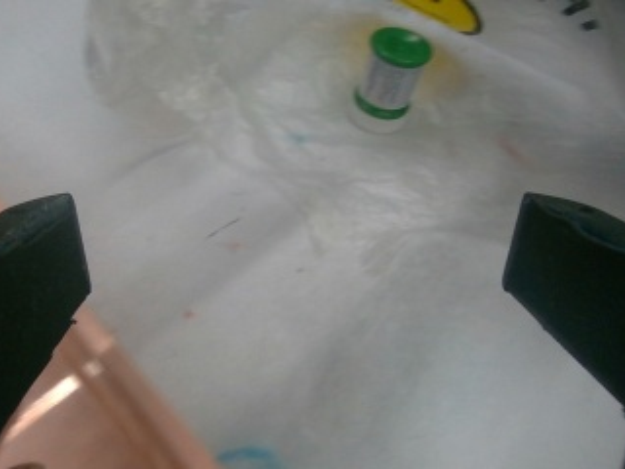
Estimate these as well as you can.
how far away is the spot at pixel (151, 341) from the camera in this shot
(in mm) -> 185 mm, roughly.
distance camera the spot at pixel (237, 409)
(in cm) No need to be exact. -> Roughly 18 cm.
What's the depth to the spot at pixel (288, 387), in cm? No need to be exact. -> 19 cm or so.
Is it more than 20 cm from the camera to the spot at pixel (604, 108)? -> Yes.
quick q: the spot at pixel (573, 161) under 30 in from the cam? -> Yes.
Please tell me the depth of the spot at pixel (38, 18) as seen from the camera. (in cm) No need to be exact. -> The spot at pixel (38, 18) sits about 30 cm away.
